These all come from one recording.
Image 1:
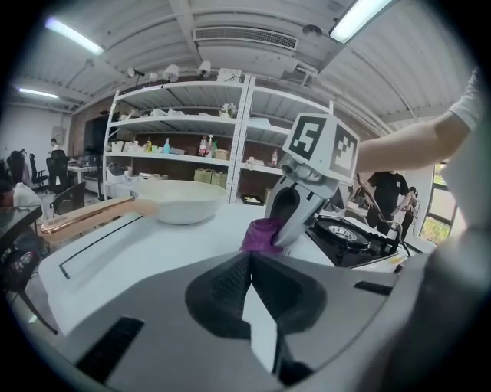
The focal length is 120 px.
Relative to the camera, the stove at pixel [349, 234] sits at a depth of 0.21 m.
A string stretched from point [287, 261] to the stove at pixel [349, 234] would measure 0.24 m.
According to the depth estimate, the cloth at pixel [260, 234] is 0.15 m from the camera.
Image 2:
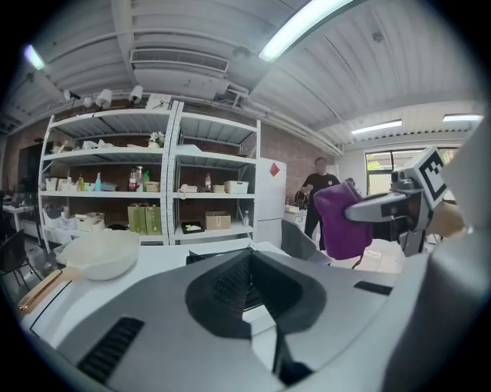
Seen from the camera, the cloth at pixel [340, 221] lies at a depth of 0.16 m.
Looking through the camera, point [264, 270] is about 0.09 m away.
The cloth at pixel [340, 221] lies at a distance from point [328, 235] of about 0.04 m.
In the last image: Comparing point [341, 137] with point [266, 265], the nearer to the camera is point [266, 265].
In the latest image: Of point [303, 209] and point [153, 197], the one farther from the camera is point [303, 209].
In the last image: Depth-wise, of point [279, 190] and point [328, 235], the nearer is point [328, 235].
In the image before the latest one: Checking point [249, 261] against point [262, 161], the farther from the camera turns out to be point [262, 161].
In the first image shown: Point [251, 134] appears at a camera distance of 1.41 m.
